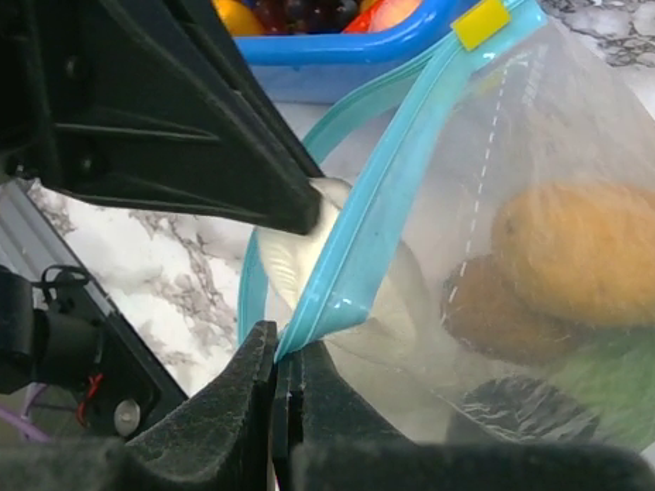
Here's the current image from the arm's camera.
Lateral shift needed to align the end effector with the zipper @ (377, 192)?
Options: right: 2.2 cm | left: 2.2 cm
right: 2.2 cm
Along the gripper's pointing direction, would the zipper @ (377, 192) lie beyond a 0.87 cm advance?
Options: No | Yes
Yes
